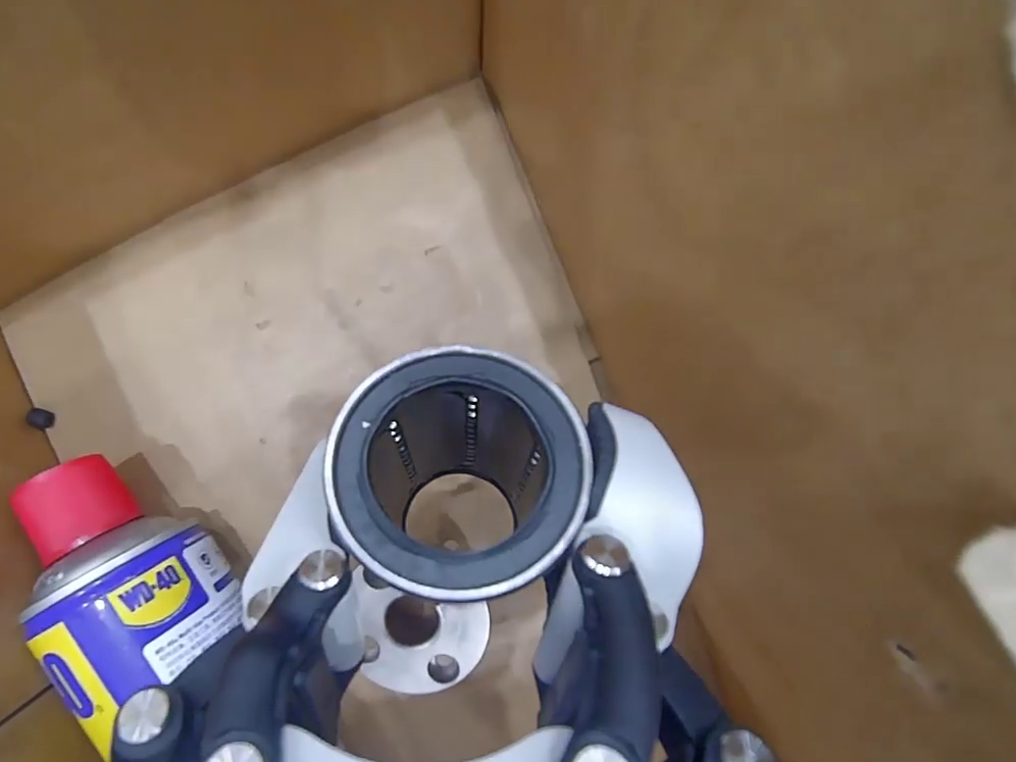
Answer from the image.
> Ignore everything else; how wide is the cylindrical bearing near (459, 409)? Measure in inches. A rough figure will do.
2 in or so.
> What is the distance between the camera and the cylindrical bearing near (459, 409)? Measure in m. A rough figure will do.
It's 0.11 m away.
